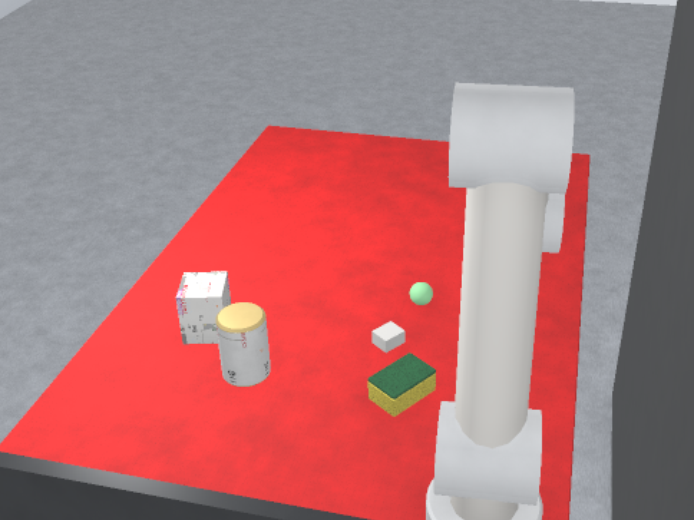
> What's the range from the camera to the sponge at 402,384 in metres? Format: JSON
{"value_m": 1.26}
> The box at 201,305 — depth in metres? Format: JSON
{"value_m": 1.38}
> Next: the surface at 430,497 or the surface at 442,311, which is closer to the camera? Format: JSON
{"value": "surface at 430,497"}
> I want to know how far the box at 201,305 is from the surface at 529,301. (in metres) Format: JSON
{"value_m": 0.62}
